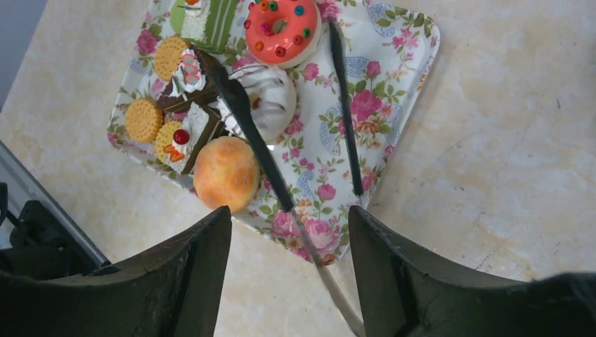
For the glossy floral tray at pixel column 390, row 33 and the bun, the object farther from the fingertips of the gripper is the glossy floral tray.
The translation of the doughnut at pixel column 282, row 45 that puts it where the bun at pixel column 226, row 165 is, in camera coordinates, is 0.047 m left, 0.098 m down and 0.007 m forward.
